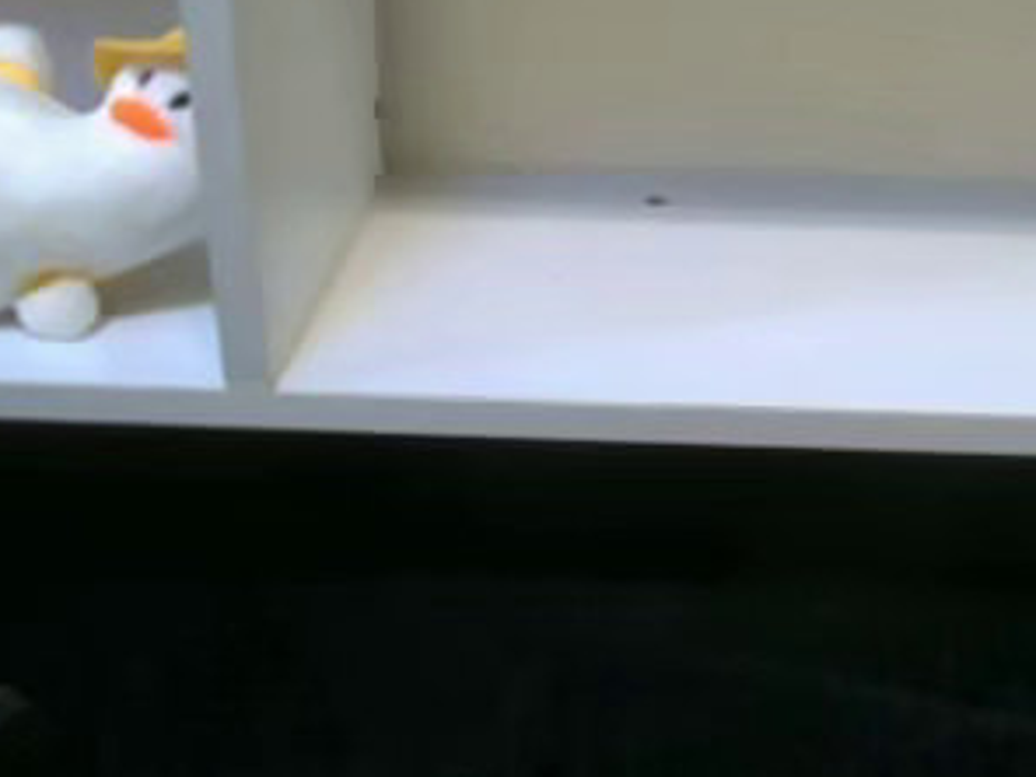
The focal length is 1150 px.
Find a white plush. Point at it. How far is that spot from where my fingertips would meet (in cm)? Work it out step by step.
Where the fingertips would meet: at (596, 720), depth ~ 9.9 cm
White plush: at (5, 197), depth ~ 31.9 cm
Forward = object depth - fingertip depth = 31.9 - 9.9 = 22.0 cm
Right of the fingertips ~ -16.4 cm
Down from the fingertips ~ -7.8 cm
Straight-line distance = sqrt(forward**2 + right**2 + down**2) = sqrt(22.0**2 + (-16.4)**2 + (-7.8)**2) = 28.5 cm
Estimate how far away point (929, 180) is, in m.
0.487
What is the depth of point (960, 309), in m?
0.376
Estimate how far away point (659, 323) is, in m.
0.357
